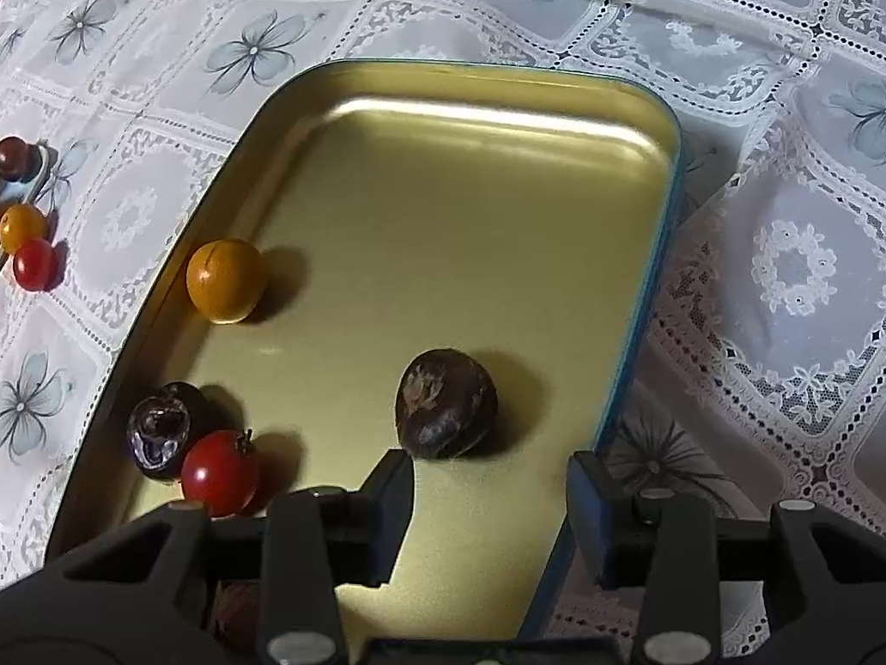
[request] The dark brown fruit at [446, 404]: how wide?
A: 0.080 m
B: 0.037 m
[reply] B
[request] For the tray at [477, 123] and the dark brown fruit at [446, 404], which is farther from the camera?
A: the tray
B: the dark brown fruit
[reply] A
